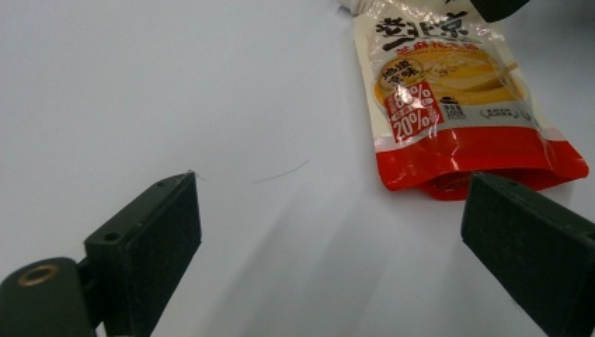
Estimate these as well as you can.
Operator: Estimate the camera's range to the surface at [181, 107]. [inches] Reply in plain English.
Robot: The surface at [181, 107] has a depth from the camera of 7.6 inches.
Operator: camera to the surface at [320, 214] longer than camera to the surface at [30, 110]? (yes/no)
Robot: No
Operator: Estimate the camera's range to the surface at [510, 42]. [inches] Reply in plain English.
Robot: The camera is separated from the surface at [510, 42] by 7.5 inches.
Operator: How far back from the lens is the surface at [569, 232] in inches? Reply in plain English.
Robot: The z-distance from the camera to the surface at [569, 232] is 2.4 inches.
